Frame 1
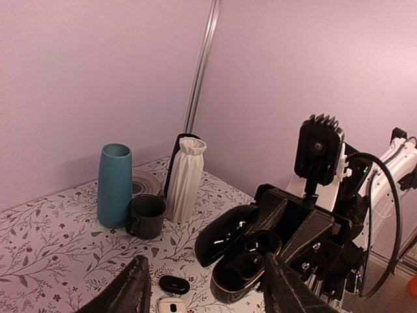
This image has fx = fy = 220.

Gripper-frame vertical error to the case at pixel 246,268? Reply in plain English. The TCP, moving up or down in the tool frame to center on the case at pixel 246,268, needs to go 0.014 metres down.
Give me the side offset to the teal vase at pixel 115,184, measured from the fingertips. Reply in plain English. I need to move sideways to line up with the teal vase at pixel 115,184, and the move is 0.210 metres left.
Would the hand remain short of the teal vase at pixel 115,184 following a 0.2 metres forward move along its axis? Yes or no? Yes.
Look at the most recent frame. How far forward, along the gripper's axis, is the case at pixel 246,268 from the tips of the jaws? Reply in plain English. The approach depth from the fingertips to the case at pixel 246,268 is about 0.007 metres.
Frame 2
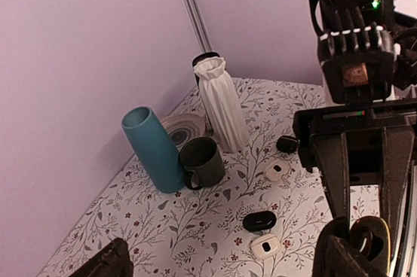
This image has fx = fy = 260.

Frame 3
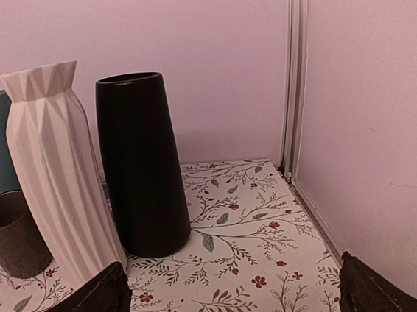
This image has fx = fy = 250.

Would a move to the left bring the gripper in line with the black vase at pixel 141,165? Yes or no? Yes.
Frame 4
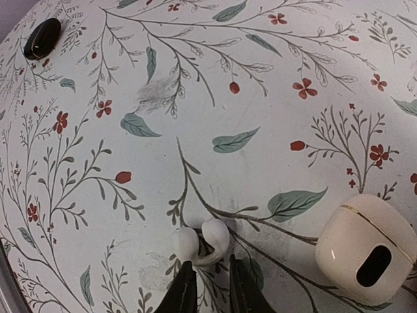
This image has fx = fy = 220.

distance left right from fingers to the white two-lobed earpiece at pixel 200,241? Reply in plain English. Seen from the wrist camera, the white two-lobed earpiece at pixel 200,241 is offset from the fingertips by 0.006 metres left.
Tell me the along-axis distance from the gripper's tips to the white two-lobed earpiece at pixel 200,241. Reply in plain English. The approach depth from the fingertips to the white two-lobed earpiece at pixel 200,241 is about 0.016 metres.
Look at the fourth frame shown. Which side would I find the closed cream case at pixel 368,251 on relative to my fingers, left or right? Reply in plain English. Horizontally, the closed cream case at pixel 368,251 is offset from the gripper to the right.
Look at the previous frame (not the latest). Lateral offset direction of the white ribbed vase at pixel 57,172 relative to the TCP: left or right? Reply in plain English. The white ribbed vase at pixel 57,172 lies to the gripper's left.
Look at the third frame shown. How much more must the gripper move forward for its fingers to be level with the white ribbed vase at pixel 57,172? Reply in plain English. The approach depth from the fingertips to the white ribbed vase at pixel 57,172 is about 0.079 metres.
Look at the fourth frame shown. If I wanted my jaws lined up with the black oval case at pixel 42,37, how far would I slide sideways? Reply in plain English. The side-to-side move that centers the gripper on the black oval case at pixel 42,37 is 0.181 metres left.
